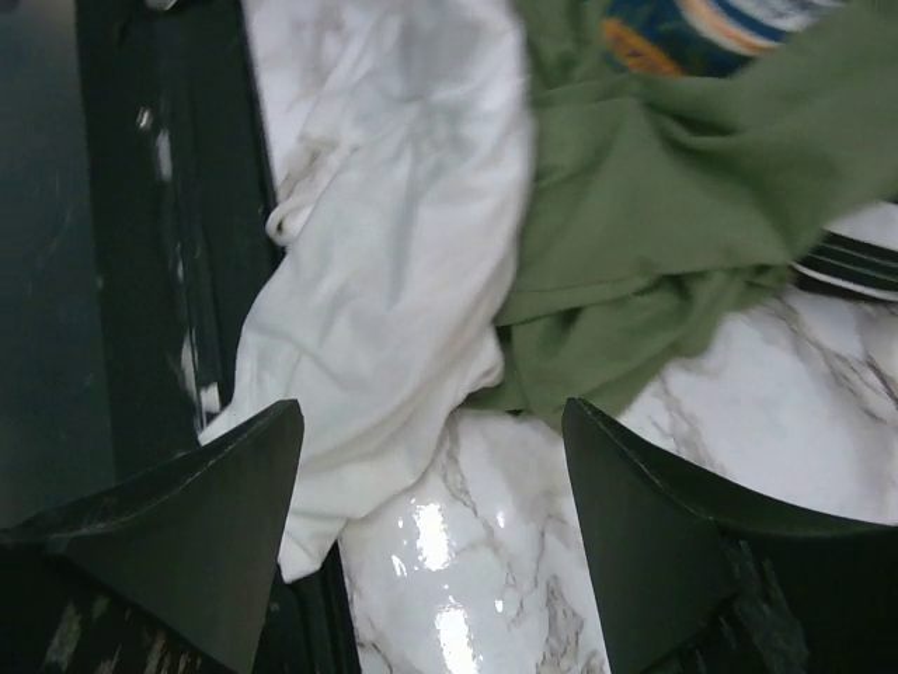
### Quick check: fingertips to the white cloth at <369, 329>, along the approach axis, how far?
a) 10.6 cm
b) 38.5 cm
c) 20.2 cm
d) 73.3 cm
a

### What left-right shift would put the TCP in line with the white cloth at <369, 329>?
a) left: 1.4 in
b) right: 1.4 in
a

